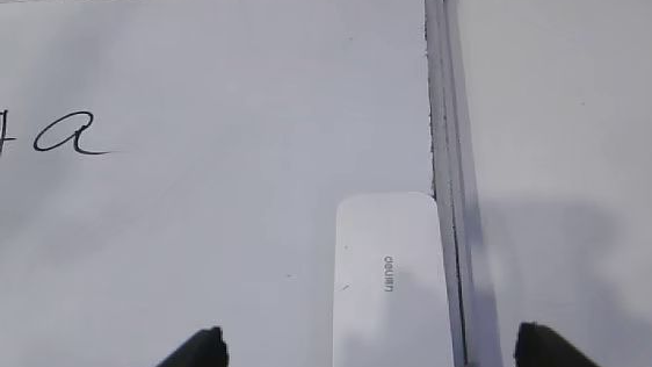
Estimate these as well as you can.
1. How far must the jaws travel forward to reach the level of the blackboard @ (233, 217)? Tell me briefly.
To be level with the blackboard @ (233, 217), the gripper must still advance 0.259 metres.
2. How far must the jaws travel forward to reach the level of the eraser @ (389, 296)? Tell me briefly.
To be level with the eraser @ (389, 296), the gripper must still advance 0.173 metres.
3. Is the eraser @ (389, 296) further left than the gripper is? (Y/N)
N
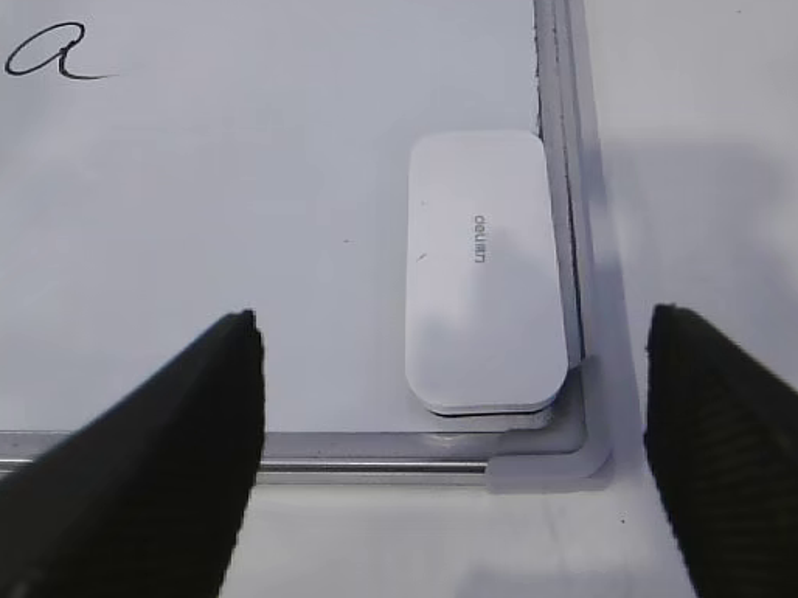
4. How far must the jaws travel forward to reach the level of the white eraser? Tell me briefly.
To be level with the white eraser, the gripper must still advance 0.173 metres.
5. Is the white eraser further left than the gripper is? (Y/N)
N
